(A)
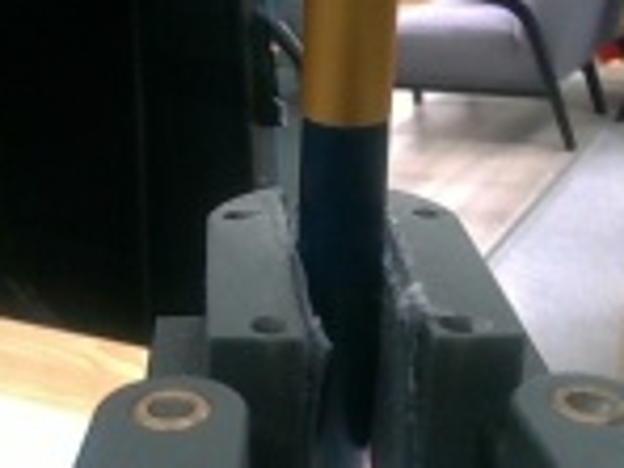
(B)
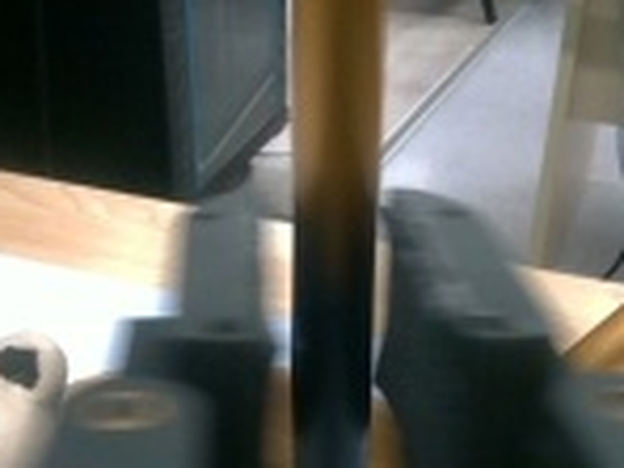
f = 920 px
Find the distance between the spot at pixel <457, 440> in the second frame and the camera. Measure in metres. 0.08m
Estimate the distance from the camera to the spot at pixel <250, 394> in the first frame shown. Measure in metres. 0.08m
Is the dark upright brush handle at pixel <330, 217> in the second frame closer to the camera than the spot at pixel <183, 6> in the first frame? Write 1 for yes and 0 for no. 1
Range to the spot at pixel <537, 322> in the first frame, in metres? 1.98m
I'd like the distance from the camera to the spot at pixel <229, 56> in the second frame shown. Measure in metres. 1.76m
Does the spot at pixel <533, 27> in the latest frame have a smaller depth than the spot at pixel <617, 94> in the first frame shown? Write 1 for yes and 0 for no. 1
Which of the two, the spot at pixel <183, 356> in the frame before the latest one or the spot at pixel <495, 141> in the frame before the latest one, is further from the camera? the spot at pixel <495, 141> in the frame before the latest one
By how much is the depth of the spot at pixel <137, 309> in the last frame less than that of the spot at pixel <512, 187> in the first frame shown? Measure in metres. 2.56m
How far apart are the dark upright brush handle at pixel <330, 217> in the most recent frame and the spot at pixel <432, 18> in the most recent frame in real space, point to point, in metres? 3.27m
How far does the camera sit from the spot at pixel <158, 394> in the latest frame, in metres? 0.08m
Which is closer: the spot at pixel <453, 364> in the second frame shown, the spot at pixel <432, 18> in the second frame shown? the spot at pixel <453, 364> in the second frame shown
